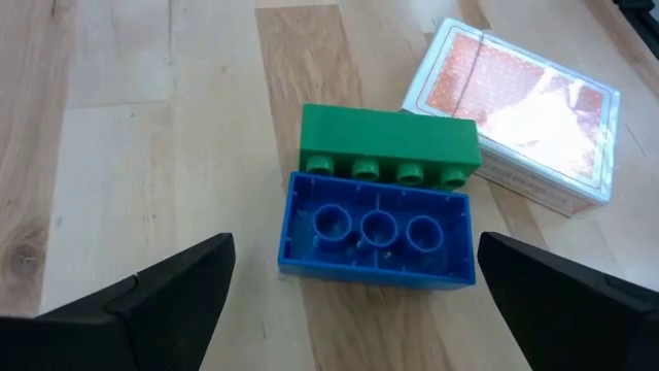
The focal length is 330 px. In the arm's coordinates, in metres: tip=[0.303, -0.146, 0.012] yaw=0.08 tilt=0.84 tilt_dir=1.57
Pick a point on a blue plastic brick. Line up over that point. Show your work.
Blue plastic brick: pixel (378, 229)
Where the gripper would land: (362, 246)
Offset right in the image ≈ 0.006 m
Offset up in the image ≈ 0.007 m
Image right, in the arm's axes = (cos(yaw), sin(yaw)) = (cos(0.08), sin(0.08)) = (0.997, 0.080)
Image up, in the arm's axes = (-sin(yaw), cos(yaw)) = (-0.080, 0.997)
Move = offset right · image right + offset up · image up = 0.006 · (0.997, 0.080) + 0.007 · (-0.080, 0.997) = (0.005, 0.007) m
Goal = tip + move = (0.303, -0.146) + (0.005, 0.007) = (0.308, -0.139) m
Length of the move = √(0.005² + 0.007²) = 0.009 m
Lined up to begin with (within 0.02 m)? 0.009 < 0.02, so yes
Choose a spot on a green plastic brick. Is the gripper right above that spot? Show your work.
Green plastic brick: pixel (389, 141)
Where the gripper would land: (362, 246)
Offset right in the image ≈ 0.009 m
Offset up in the image ≈ 0.033 m
Image right, in the arm's axes = (cos(yaw), sin(yaw)) = (cos(0.08), sin(0.08)) = (0.997, 0.080)
Image up, in the arm's axes = (-sin(yaw), cos(yaw)) = (-0.080, 0.997)
Move = offset right · image right + offset up · image up = 0.009 · (0.997, 0.080) + 0.033 · (-0.080, 0.997) = (0.006, 0.034) m
Goal = tip + move = (0.303, -0.146) + (0.006, 0.034) = (0.309, -0.112) m
Length of the move = √(0.006² + 0.034²) = 0.035 m
Lined up (within 0.02 m)? 0.035 ≥ 0.02, so no
